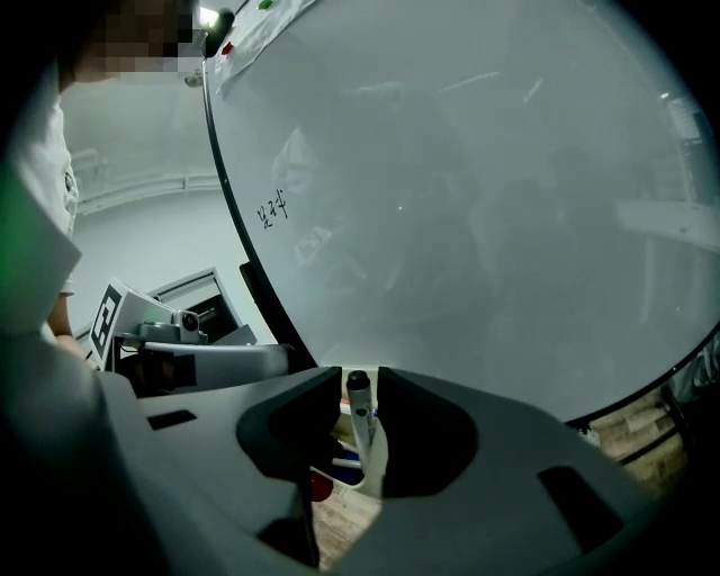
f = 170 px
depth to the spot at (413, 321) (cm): 12.6
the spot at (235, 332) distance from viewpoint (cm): 159.4
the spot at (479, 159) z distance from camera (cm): 7.1
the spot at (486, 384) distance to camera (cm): 11.5
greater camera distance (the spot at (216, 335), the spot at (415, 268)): spot at (216, 335)
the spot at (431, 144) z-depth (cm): 7.9
